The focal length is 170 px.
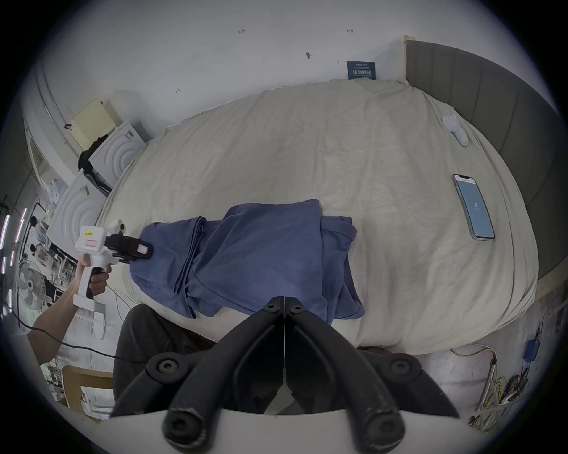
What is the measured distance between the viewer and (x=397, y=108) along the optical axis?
0.366m

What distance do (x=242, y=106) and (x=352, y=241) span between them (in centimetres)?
83.0

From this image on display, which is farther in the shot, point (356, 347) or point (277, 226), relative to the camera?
point (277, 226)

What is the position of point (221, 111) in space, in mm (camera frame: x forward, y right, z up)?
(746, -346, 641)

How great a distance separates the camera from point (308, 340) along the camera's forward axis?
2.58 inches

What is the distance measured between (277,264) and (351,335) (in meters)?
0.133

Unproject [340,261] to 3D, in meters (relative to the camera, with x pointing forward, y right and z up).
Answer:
(0.207, 0.072, -0.044)

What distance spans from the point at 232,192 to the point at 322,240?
0.213 meters

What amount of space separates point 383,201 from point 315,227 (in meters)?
0.124

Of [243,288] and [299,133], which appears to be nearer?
[243,288]

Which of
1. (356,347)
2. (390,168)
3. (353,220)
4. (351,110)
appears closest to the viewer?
(356,347)

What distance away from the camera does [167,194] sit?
416 millimetres

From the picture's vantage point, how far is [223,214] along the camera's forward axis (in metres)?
0.312

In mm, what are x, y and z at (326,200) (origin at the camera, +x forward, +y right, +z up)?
(269, 70, 44)

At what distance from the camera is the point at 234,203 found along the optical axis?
0.319 m

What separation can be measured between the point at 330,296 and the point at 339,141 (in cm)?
32.1

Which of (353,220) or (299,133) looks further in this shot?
(299,133)

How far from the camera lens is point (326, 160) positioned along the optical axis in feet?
1.030

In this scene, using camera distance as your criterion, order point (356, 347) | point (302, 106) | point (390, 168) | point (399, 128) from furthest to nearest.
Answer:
point (302, 106)
point (399, 128)
point (390, 168)
point (356, 347)

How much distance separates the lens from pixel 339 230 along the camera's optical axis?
22.6cm

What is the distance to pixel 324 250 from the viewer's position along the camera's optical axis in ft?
0.718

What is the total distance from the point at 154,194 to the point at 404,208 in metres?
0.670

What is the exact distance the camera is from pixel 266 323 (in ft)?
0.250
